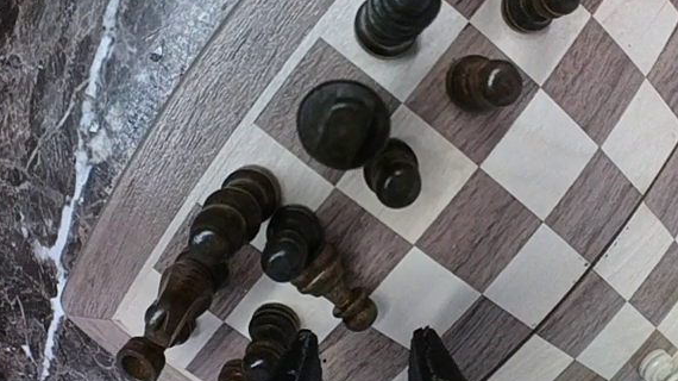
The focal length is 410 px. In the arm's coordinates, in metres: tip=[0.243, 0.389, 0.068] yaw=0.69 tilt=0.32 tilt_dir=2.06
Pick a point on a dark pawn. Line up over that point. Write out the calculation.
Dark pawn: at (402, 5)
Where the gripper would land: (361, 315)
Error right in the image ~ 0.005 m
Error up in the image ~ 0.077 m
Image right, in the arm's axes = (cos(yaw), sin(yaw)) = (cos(0.69), sin(0.69)) = (0.771, 0.637)
Image up, in the arm's axes = (-sin(yaw), cos(yaw)) = (-0.637, 0.771)
Move = error right * image right + error up * image up = 0.005 * (0.771, 0.637) + 0.077 * (-0.637, 0.771) = (-0.045, 0.063) m
New position = tip + move = (0.243, 0.389) + (-0.045, 0.063) = (0.198, 0.452) m
Length of the move = sqrt((-0.045)**2 + 0.063**2) = 0.077 m
Lined up to begin with (within 0.02 m)? 0.077 >= 0.02, so no
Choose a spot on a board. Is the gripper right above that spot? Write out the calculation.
Board: at (577, 210)
Where the gripper would land: (361, 315)
Error right in the image ~ 0.071 m
Error up in the image ~ 0.025 m
Image right, in the arm's axes = (cos(yaw), sin(yaw)) = (cos(0.69), sin(0.69)) = (0.771, 0.637)
Image up, in the arm's axes = (-sin(yaw), cos(yaw)) = (-0.637, 0.771)
Move = error right * image right + error up * image up = 0.071 * (0.771, 0.637) + 0.025 * (-0.637, 0.771) = (0.039, 0.065) m
New position = tip + move = (0.243, 0.389) + (0.039, 0.065) = (0.282, 0.454) m
Length of the move = sqrt(0.039**2 + 0.065**2) = 0.076 m
Lined up (within 0.02 m)? 0.076 >= 0.02, so no
